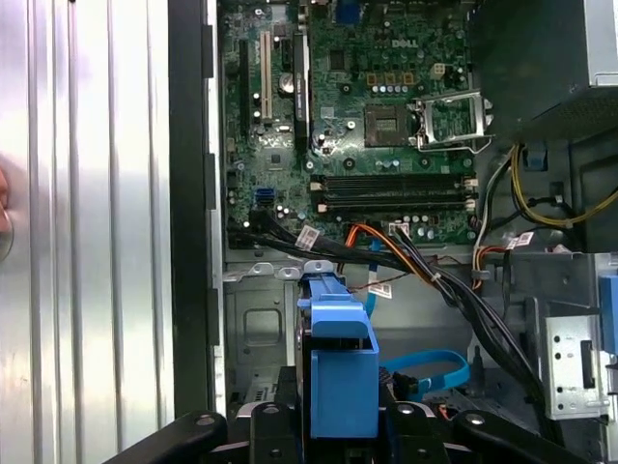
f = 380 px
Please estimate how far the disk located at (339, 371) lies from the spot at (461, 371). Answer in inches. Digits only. 4.8
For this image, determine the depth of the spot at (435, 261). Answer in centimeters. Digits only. 37.8
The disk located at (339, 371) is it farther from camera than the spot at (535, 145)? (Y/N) N
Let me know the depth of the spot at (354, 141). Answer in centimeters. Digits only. 37.5
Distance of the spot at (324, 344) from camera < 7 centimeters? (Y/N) N
